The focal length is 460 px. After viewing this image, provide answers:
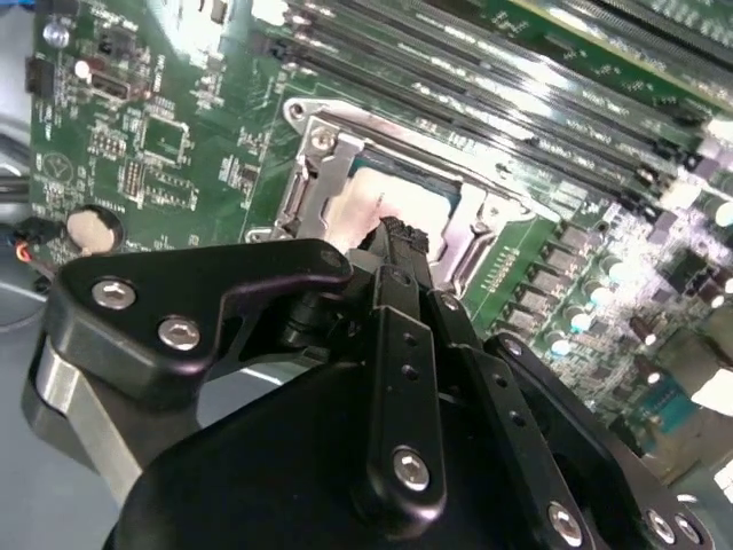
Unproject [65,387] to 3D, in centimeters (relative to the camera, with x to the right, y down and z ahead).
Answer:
(-4.6, 1.8, 7.0)

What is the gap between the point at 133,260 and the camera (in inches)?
3.06

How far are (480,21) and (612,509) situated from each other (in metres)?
0.137

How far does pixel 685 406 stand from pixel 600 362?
41mm

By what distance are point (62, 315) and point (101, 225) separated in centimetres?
14.0

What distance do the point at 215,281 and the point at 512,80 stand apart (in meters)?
0.124

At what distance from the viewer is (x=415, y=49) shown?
0.151 m

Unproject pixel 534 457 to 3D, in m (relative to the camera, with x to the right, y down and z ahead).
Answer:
(0.028, 0.031, 0.075)

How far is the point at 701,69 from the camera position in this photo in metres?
0.144

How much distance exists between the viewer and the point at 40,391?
0.073 m

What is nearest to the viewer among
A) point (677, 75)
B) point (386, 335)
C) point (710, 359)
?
point (386, 335)

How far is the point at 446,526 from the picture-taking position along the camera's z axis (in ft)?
0.211

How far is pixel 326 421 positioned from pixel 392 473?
0.016m

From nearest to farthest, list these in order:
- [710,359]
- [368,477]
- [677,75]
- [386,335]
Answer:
[368,477]
[386,335]
[677,75]
[710,359]

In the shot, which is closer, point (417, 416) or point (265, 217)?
point (417, 416)

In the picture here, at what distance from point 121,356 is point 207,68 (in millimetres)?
130

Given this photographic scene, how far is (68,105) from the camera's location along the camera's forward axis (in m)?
0.171

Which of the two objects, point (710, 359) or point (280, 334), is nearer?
point (280, 334)

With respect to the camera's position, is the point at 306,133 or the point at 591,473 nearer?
the point at 591,473

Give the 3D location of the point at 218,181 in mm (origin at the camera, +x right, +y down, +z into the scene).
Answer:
(-58, -36, 181)

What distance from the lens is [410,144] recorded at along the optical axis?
0.165m

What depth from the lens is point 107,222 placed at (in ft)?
0.613

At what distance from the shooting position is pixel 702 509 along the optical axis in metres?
0.186
